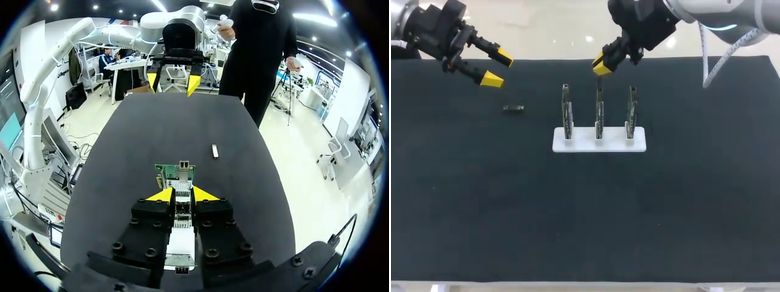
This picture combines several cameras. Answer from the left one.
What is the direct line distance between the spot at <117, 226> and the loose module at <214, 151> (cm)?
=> Around 36.0cm
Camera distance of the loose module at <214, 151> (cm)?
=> Around 40.4cm
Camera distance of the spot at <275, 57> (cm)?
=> Around 54.3cm
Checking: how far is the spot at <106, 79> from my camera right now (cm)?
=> Around 214.1cm
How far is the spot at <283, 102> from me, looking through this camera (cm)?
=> Around 254.6cm
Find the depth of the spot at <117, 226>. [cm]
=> Around 23.3cm
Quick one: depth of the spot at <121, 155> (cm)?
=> Around 38.8cm
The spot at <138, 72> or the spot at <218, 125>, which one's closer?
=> The spot at <218, 125>
